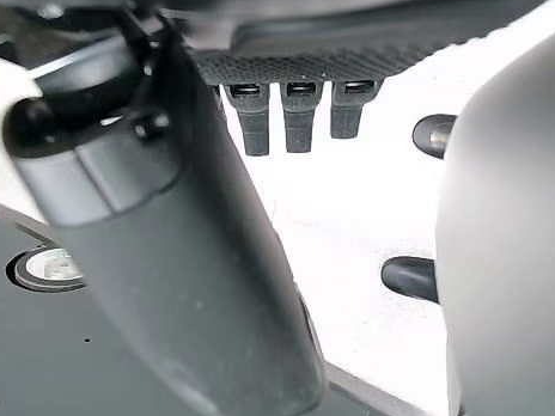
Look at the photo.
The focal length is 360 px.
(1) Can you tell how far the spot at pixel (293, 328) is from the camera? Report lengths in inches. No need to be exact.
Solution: Looks like 3 inches.
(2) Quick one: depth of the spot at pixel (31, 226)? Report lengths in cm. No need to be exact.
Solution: Close to 70 centimeters.
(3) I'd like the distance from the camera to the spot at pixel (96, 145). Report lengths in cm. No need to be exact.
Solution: Maybe 5 centimeters.
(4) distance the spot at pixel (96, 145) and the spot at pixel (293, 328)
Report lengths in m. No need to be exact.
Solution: 0.06 meters
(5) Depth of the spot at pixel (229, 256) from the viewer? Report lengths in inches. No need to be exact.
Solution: Approximately 3 inches.
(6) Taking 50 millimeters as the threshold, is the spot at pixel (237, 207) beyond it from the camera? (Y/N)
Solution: Y
